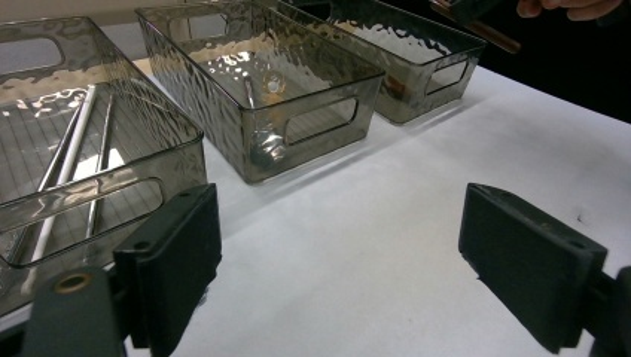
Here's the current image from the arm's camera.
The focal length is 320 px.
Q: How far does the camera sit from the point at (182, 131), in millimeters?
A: The depth is 234 mm.
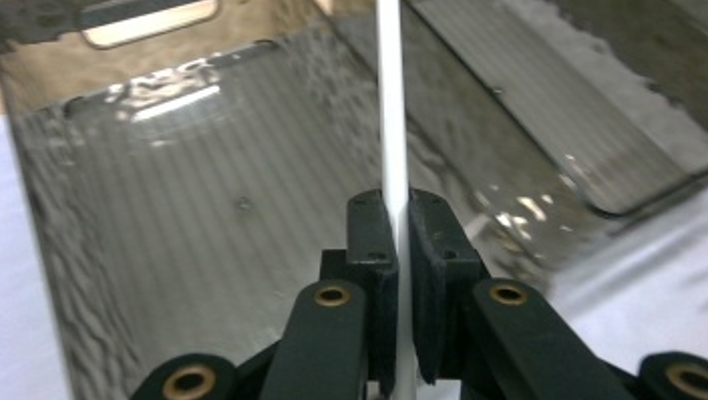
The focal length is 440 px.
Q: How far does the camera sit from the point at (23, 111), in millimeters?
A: The depth is 199 mm.
